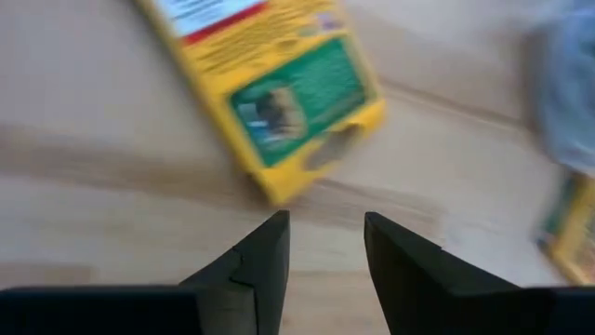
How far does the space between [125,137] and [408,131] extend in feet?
0.444

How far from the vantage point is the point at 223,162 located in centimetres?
12.7

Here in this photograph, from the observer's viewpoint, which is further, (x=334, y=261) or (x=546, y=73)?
(x=546, y=73)

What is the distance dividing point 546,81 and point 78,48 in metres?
0.253

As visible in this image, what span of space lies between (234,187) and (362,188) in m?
0.065

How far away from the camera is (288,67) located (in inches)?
4.91

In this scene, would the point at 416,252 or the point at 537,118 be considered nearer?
the point at 416,252

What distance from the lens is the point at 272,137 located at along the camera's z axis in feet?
0.407

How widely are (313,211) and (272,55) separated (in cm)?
7.2

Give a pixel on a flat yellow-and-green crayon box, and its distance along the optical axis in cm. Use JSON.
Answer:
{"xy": [278, 88], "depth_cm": 12.3}

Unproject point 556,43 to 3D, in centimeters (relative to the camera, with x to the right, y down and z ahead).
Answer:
(15.6, -7.7, 18.1)

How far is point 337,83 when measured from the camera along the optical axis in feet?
0.443

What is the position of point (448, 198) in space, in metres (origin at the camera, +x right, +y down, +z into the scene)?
(0.088, 0.017, 0.179)

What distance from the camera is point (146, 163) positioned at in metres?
0.116

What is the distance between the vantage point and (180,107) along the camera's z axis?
0.120 m

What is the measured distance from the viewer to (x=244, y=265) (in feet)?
0.218

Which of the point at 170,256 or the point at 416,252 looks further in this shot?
the point at 170,256

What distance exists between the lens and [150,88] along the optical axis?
11.5 cm
